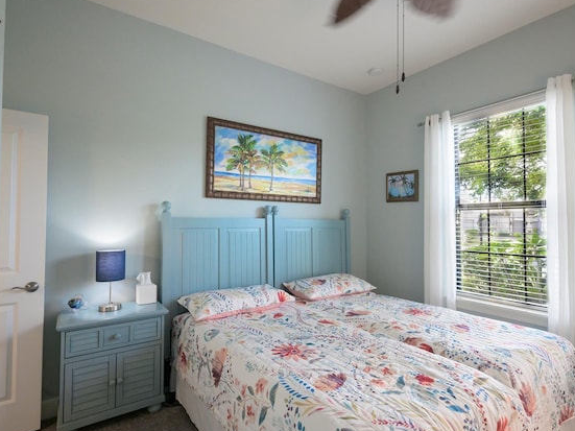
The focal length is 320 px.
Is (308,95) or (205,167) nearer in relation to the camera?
(205,167)

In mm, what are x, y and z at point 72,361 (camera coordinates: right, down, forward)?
(-1311, 890, 1949)

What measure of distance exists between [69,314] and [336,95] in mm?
3361

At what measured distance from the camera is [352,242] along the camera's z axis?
12.7 ft

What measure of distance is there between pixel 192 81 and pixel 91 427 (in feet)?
8.90

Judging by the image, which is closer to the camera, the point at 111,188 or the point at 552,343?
the point at 552,343

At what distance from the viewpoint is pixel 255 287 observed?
9.05 ft

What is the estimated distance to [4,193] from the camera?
2023mm

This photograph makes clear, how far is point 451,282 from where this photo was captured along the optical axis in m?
3.01

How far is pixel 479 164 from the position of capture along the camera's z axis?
2.96 metres

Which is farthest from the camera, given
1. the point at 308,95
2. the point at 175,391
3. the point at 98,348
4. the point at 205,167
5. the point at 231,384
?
the point at 308,95

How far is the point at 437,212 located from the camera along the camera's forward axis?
311cm

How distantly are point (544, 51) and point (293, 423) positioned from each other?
10.4 feet

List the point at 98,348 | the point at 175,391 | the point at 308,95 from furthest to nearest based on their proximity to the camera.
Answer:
1. the point at 308,95
2. the point at 175,391
3. the point at 98,348

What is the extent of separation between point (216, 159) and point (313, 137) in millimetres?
1210

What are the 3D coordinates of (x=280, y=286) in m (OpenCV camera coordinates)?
(-0.07, 0.71, 3.20)

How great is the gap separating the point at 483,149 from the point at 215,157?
2.47m

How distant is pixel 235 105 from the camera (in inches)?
120

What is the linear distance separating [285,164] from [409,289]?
1914 millimetres

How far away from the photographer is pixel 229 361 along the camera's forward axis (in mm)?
1734

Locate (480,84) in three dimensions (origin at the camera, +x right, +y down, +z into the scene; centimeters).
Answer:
(177, -121, 292)

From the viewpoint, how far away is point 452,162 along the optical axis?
120 inches

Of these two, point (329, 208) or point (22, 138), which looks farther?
point (329, 208)
